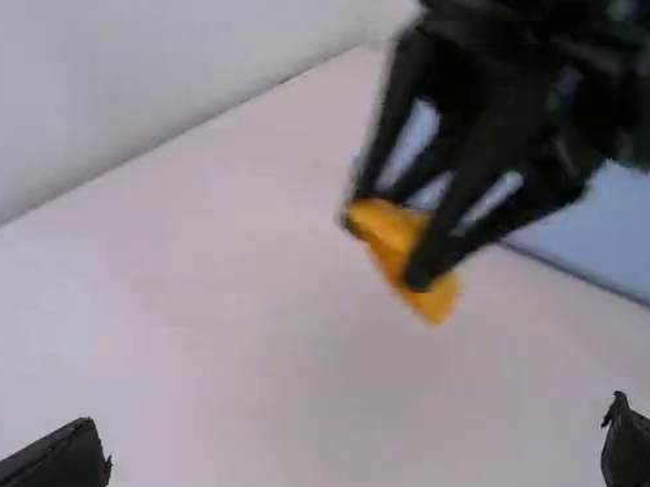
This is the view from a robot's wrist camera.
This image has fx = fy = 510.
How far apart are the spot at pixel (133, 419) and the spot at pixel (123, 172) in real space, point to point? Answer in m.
Close to 0.285 metres.
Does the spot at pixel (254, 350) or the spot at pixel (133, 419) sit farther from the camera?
The spot at pixel (254, 350) is deeper.
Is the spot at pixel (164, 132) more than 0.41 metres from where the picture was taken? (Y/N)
Y.
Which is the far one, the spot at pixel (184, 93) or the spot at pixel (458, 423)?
The spot at pixel (184, 93), I'd say.
